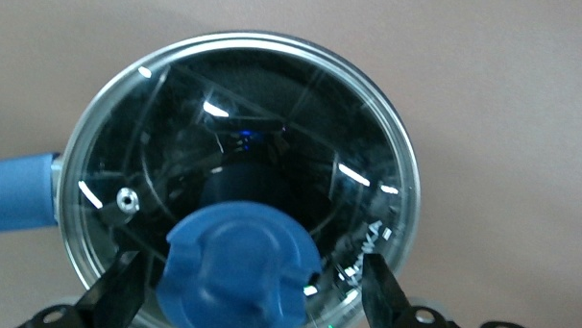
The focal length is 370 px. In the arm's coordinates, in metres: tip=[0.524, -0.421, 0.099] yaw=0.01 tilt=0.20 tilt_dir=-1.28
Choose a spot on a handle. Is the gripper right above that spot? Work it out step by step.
Handle: at (9, 191)
Spot straight below the gripper: (254, 260)
Offset right in the picture ≈ -0.114 m
Offset up in the picture ≈ 0.027 m
Picture right, in the arm's axes = (cos(yaw), sin(yaw)) = (cos(0.01), sin(0.01)) = (1.000, 0.010)
Picture up, in the arm's axes = (-sin(yaw), cos(yaw)) = (-0.010, 1.000)
Move = offset right · picture right + offset up · picture up = -0.114 · (1.000, 0.010) + 0.027 · (-0.010, 1.000) = (-0.114, 0.026) m
New position = tip + move = (0.524, -0.421) + (-0.114, 0.026) = (0.410, -0.395) m
Distance to move = √((-0.114)² + 0.026²) = 0.117 m
Lined up (within 0.02 m)? 0.117 ≥ 0.02, so no
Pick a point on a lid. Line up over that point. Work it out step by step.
Lid: at (258, 117)
Spot straight below the gripper: (254, 260)
Offset right in the picture ≈ 0.005 m
Offset up in the picture ≈ 0.057 m
Picture right, in the arm's axes = (cos(yaw), sin(yaw)) = (cos(0.01), sin(0.01)) = (1.000, 0.010)
Picture up, in the arm's axes = (-sin(yaw), cos(yaw)) = (-0.010, 1.000)
Move = offset right · picture right + offset up · picture up = 0.005 · (1.000, 0.010) + 0.057 · (-0.010, 1.000) = (0.004, 0.057) m
New position = tip + move = (0.524, -0.421) + (0.004, 0.057) = (0.528, -0.364) m
Distance to move = √(0.004² + 0.057²) = 0.057 m
Lined up to begin with (within 0.02 m)? 0.057 ≥ 0.02, so no
